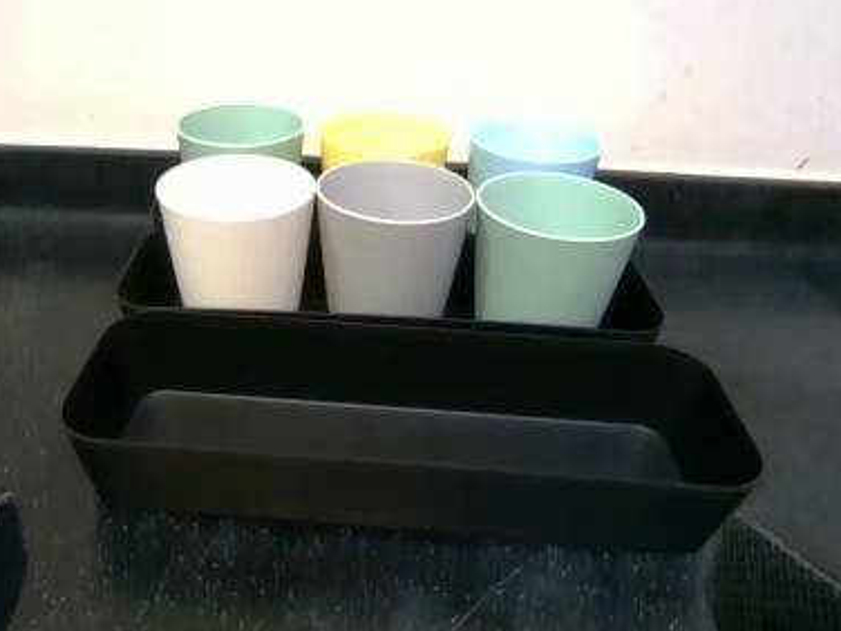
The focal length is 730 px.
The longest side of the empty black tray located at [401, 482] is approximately 0.26 m.
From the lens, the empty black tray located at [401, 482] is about 0.26 m away.
